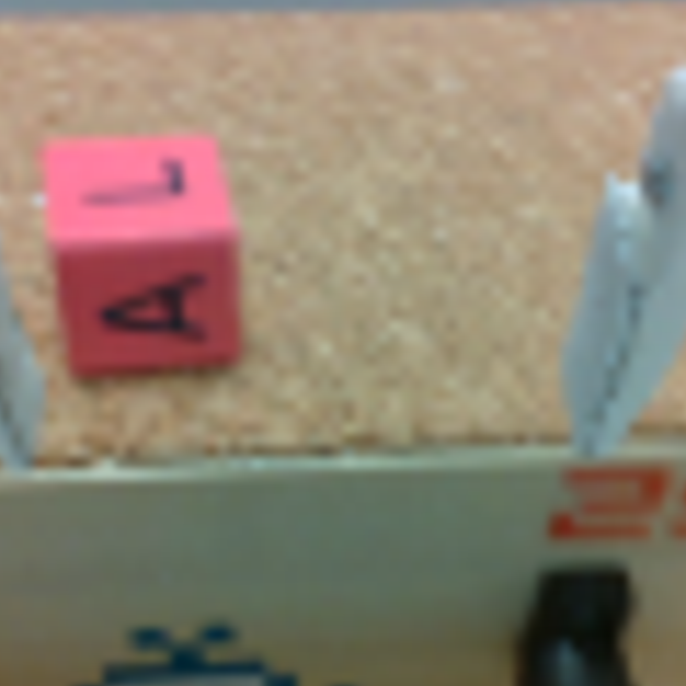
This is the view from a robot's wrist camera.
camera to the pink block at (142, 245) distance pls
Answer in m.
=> 0.232
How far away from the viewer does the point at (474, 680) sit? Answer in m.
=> 0.322
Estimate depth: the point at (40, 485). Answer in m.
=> 0.240
